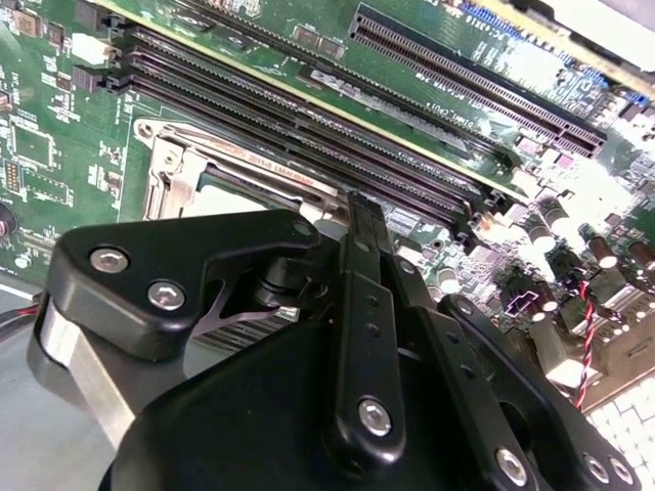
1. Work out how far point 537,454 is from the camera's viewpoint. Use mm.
Approx. 86 millimetres.
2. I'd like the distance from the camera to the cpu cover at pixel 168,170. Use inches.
Approx. 6.3 inches.
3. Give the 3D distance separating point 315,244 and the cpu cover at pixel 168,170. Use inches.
Approx. 3.2 inches.
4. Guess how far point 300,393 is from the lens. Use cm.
Approx. 7.0 centimetres.
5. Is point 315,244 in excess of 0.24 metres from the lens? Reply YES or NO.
NO.
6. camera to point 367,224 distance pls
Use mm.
Approx. 145 millimetres.
